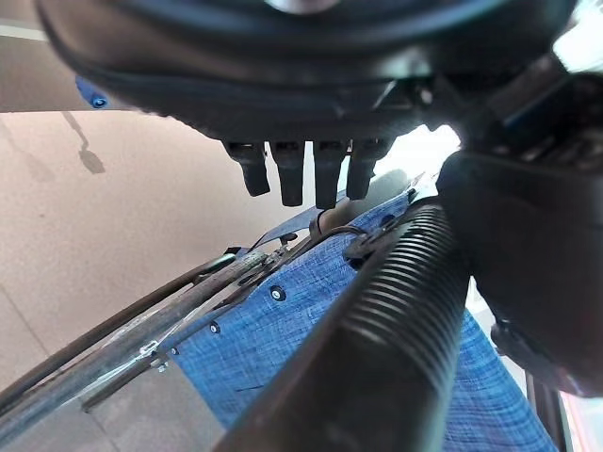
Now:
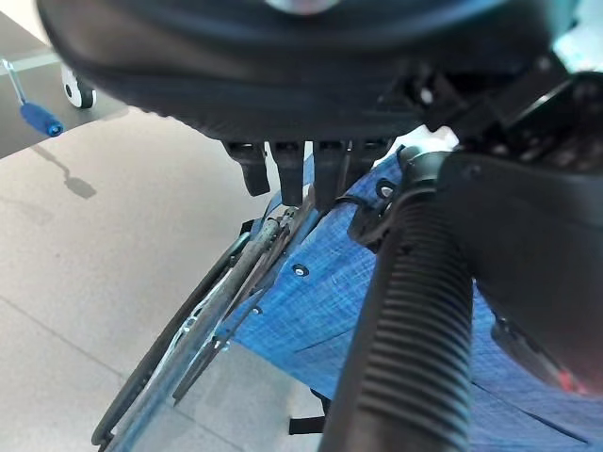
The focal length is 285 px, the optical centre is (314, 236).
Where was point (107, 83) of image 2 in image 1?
on the gripper
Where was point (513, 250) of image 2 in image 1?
on the gripper
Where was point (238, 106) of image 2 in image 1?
on the gripper
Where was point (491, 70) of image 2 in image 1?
on the gripper
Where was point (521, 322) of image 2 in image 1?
on the gripper
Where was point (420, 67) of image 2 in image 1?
on the gripper
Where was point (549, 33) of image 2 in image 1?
on the gripper
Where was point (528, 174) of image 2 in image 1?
on the gripper
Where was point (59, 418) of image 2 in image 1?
out of view
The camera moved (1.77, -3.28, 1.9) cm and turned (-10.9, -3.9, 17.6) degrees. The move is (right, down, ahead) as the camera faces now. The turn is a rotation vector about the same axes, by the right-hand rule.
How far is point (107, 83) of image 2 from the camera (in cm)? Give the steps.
Match in image 1: it moves with the camera, so can't triangulate
Depth ≈ 5.2 cm
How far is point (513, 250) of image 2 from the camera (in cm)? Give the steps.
Match in image 1: it moves with the camera, so can't triangulate
Depth ≈ 5.4 cm
